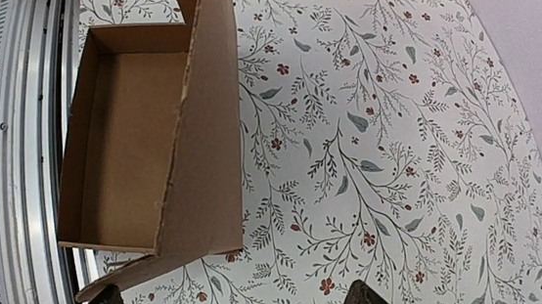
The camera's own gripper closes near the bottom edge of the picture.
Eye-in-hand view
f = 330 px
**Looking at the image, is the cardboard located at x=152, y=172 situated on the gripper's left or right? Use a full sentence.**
Compared with the jaws, the cardboard is off to the left.

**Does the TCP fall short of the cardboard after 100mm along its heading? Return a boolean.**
true

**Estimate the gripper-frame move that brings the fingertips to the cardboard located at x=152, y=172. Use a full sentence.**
The hand-frame displacement from the fingertips to the cardboard located at x=152, y=172 is 90mm to the left, 115mm down and 261mm forward.

